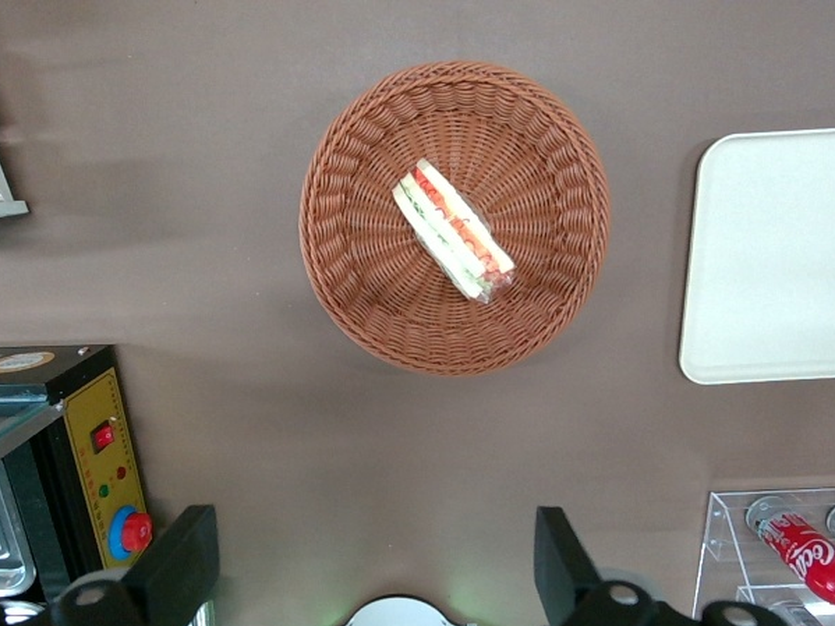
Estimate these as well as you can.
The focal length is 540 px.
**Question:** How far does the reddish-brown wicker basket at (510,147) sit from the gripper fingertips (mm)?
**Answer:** 449 mm

